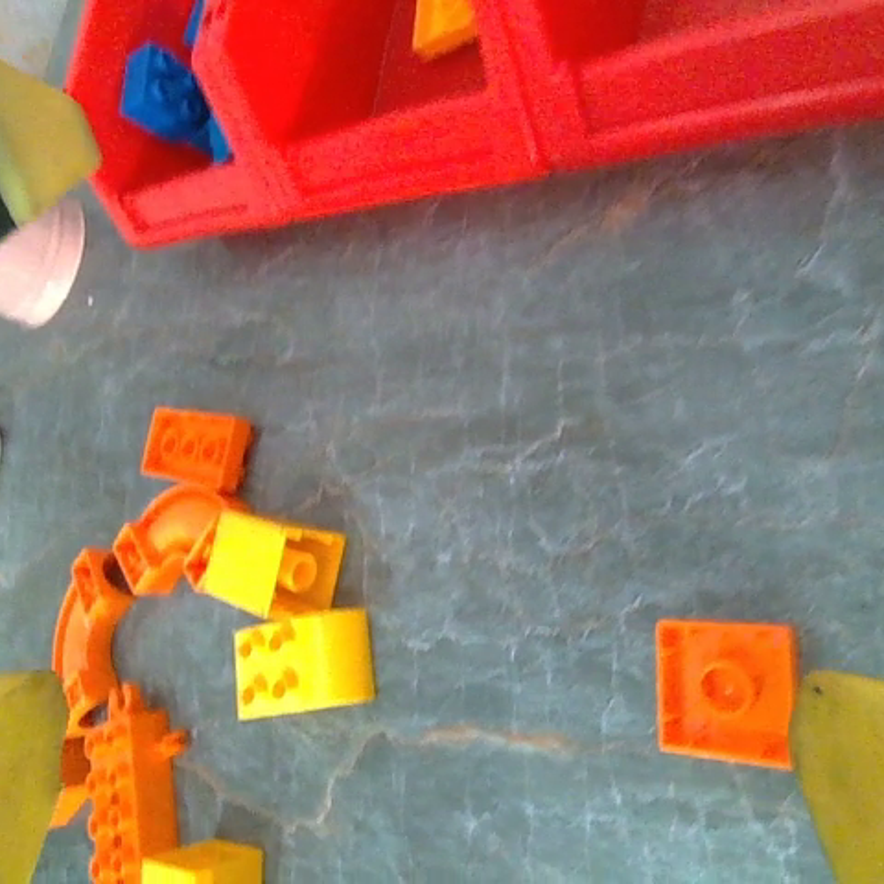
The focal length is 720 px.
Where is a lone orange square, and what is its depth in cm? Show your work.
Pixel: (726, 689)
Opposite edges: (720, 760), (728, 624)
Size in the image = sqrt((728 - 720)^2 + (760 - 624)^2) = 136 px
True size ≈ 3.2 cm
Distance = focal length * true size / size in the image = 720 * 3.2 / 136 = 16.9 cm
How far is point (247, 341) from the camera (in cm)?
34.0
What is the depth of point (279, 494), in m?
0.305
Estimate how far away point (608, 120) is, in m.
0.200
